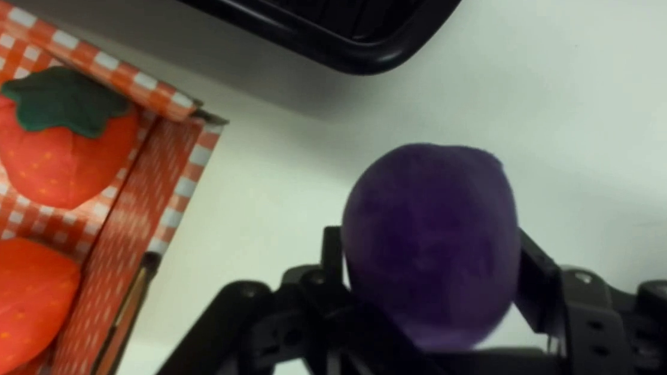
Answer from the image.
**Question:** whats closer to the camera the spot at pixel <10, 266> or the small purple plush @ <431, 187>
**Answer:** small purple plush @ <431, 187>

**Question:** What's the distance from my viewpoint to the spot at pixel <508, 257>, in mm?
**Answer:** 124

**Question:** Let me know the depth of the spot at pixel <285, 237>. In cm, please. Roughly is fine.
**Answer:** 23

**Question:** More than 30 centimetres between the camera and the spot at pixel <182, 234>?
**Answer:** No

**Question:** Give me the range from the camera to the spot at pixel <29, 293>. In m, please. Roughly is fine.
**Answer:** 0.18

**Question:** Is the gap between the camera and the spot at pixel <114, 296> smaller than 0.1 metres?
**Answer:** No

